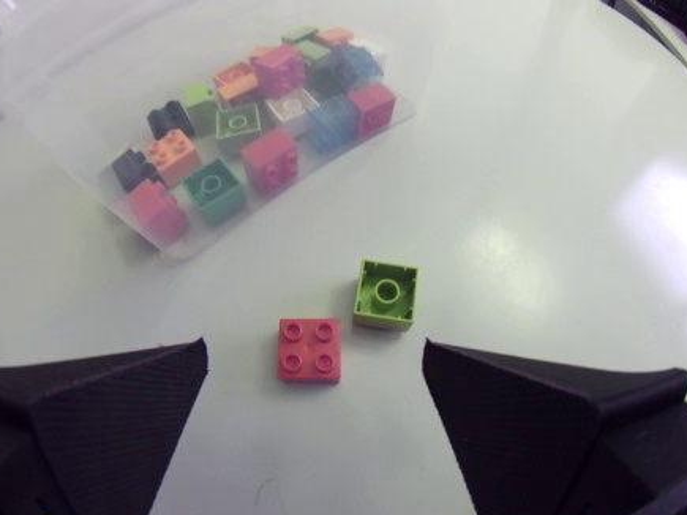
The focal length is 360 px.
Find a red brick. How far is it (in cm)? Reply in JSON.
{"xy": [311, 348], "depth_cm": 17.7}
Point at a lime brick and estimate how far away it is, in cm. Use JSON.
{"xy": [387, 296], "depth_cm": 19.4}
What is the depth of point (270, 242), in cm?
22.6
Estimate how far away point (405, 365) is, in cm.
18.7
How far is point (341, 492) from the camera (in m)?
0.16
